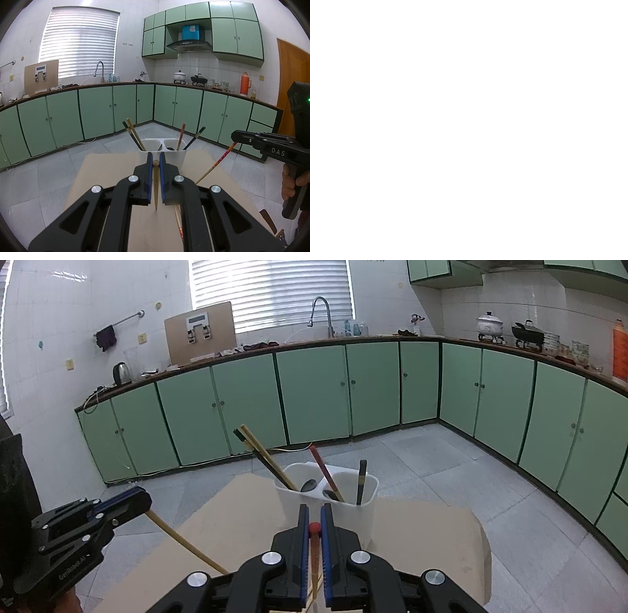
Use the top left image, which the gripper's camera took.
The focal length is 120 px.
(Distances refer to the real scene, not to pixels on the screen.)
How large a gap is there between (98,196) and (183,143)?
347mm

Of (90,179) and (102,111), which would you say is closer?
(90,179)

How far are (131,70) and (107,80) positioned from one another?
592 mm

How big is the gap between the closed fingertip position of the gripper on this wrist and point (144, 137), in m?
1.65

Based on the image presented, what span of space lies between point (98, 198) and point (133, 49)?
268.1 cm

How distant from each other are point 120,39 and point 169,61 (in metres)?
1.17

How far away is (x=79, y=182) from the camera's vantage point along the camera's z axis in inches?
12.37

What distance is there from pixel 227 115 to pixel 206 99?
363 mm

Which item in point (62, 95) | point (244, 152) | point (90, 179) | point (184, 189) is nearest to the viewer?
point (184, 189)

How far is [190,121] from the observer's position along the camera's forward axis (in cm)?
181.9

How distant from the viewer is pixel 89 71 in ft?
5.39

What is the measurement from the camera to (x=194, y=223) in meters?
0.04

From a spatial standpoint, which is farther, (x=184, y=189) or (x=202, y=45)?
(x=202, y=45)

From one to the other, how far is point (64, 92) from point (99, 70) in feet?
3.03

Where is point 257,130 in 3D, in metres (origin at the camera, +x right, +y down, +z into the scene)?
(1.306, 0.037, 1.118)

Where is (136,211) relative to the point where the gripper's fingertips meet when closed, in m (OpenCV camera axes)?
(-0.052, 0.191, 0.125)

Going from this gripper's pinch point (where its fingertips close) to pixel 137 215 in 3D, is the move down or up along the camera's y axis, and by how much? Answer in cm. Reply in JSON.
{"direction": "down", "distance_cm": 19.6}

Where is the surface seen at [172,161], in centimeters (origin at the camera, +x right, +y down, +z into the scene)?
(5.2, 10.9, 35.8)

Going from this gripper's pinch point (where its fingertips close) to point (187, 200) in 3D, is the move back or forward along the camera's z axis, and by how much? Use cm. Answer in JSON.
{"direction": "back", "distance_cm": 7.3}

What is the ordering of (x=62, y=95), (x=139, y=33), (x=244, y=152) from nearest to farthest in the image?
(x=62, y=95)
(x=244, y=152)
(x=139, y=33)

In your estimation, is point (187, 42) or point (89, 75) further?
point (89, 75)

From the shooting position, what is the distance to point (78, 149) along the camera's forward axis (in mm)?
1310

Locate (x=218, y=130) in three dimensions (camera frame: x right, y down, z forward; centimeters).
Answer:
(88.8, 5.2, 153.4)

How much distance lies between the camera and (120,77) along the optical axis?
6.961 ft

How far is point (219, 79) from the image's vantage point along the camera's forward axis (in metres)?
1.78

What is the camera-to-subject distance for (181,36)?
1.98 m

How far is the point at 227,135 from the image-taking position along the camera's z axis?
144.8cm
